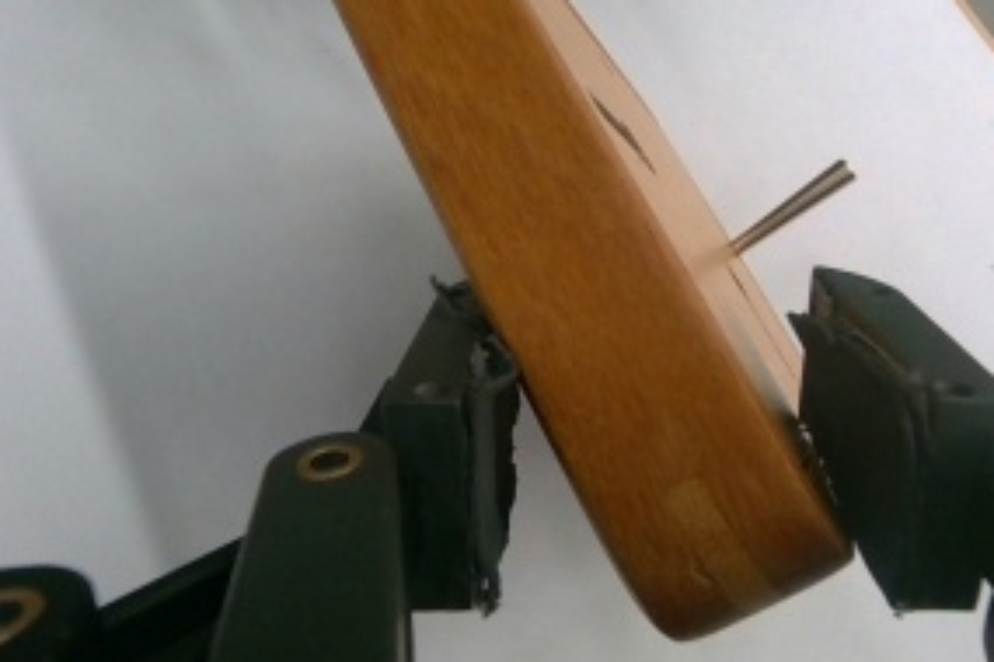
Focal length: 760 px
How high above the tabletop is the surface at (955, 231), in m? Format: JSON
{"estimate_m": 0.000}
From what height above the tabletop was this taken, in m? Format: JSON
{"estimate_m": 0.183}
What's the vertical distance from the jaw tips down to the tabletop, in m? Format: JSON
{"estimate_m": 0.095}
